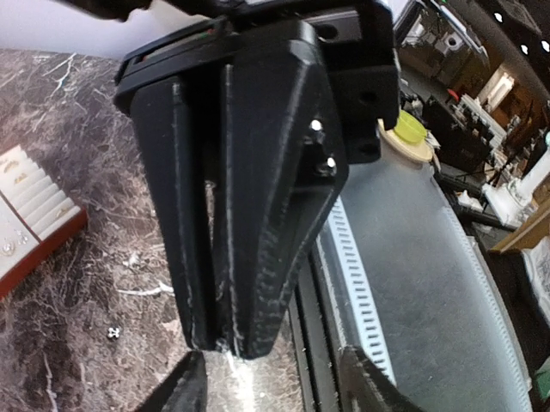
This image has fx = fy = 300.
### What depth would a depth sensor at the camera report for the cream-lined tray seen at [40, 216]?
a. 0.151 meters
b. 0.096 meters
c. 0.237 meters
d. 0.371 meters
c

### What lateral offset do the fingertips have to make up to be aligned with the cream-lined tray seen at [40, 216]?
a. left: 0.232 meters
b. right: 0.232 meters
a

